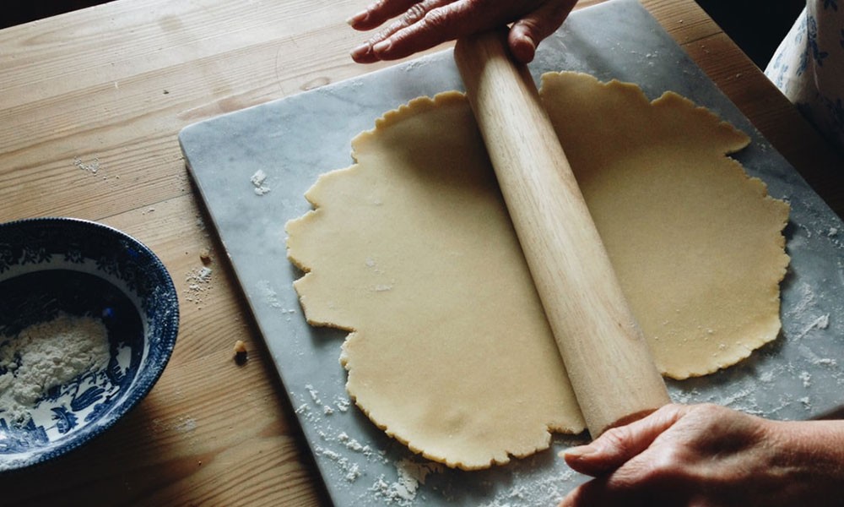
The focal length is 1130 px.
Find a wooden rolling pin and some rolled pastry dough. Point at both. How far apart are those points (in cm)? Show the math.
Wooden rolling pin: pixel (559, 241), depth ≈ 72.9 cm
Rolled pastry dough: pixel (476, 279), depth ≈ 75.1 cm
Difference in the image plane ≈ 5.8 cm
Depth difference = 75.1 - 72.9 = 2.2 cm
Distance = sqrt(difference in the image plane^2 + depth difference^2) = sqrt(5.8^2 + 2.2^2) = 6.2 cm
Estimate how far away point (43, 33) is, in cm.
88.5
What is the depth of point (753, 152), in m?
0.838
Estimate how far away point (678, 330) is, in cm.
73.9
